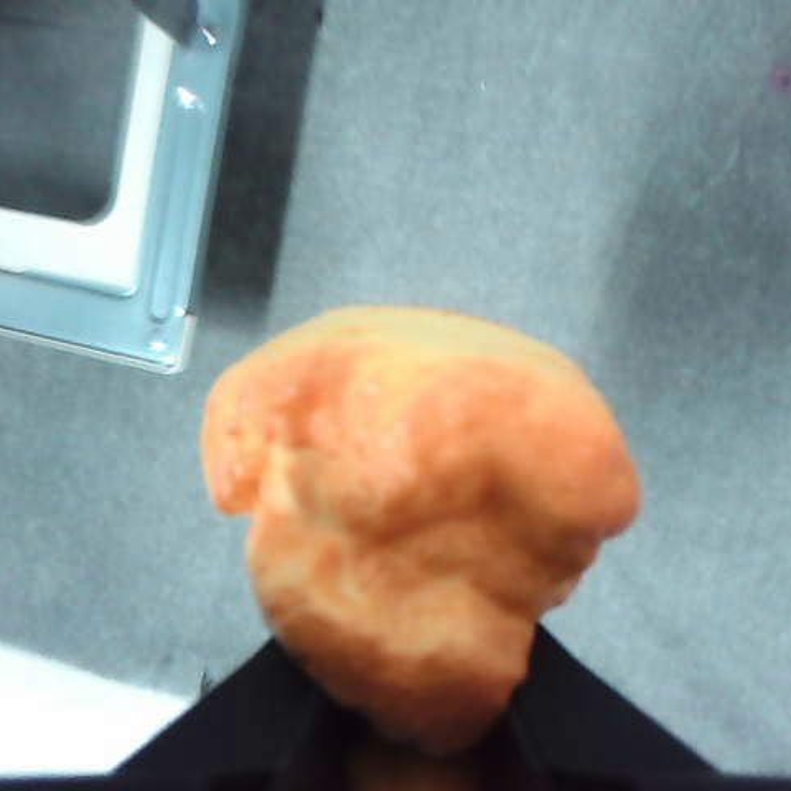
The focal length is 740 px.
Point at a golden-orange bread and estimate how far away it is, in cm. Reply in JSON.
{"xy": [417, 513], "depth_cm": 7.3}
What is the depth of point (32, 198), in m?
0.295
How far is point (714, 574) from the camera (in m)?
0.248
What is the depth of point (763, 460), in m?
0.243
